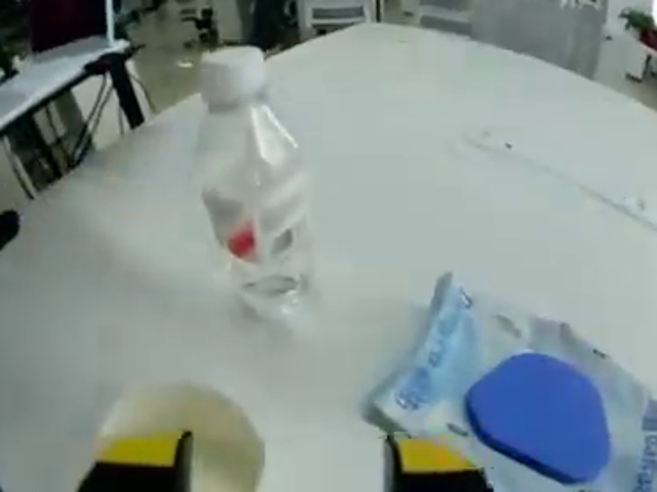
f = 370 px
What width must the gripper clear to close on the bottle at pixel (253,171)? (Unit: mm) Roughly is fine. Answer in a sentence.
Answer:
Edge to edge, the bottle at pixel (253,171) spans 57 mm.
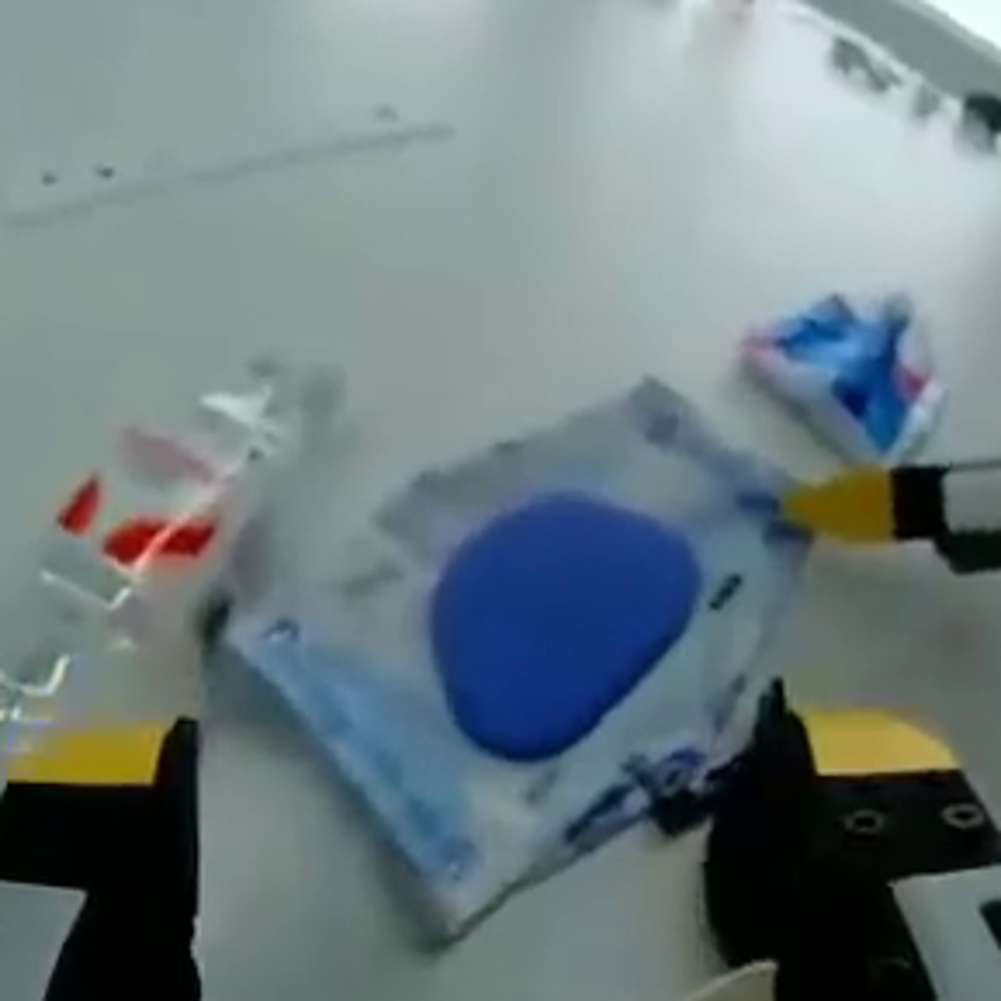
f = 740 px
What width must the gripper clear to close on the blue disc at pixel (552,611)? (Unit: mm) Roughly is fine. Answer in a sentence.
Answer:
Edge to edge, the blue disc at pixel (552,611) spans 72 mm.
